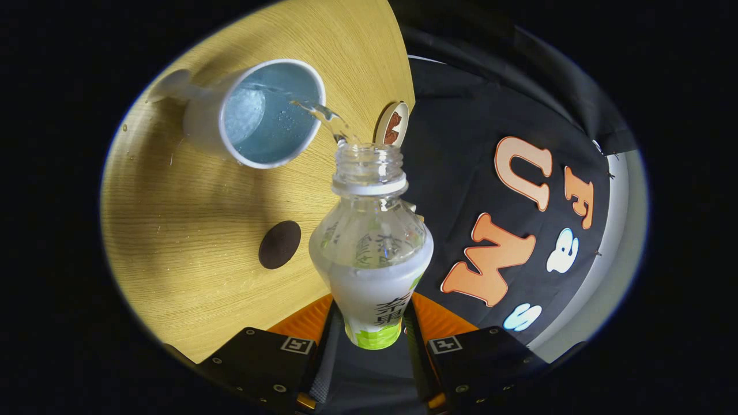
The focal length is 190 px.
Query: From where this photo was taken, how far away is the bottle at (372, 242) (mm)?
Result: approximately 78 millimetres
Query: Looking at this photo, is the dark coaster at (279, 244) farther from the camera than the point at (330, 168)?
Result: no
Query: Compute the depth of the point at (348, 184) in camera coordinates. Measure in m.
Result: approximately 0.075 metres
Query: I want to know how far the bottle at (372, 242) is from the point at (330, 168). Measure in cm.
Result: approximately 35.0 centimetres
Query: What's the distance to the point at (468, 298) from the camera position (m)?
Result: approximately 0.577 metres
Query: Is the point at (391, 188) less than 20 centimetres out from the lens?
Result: yes
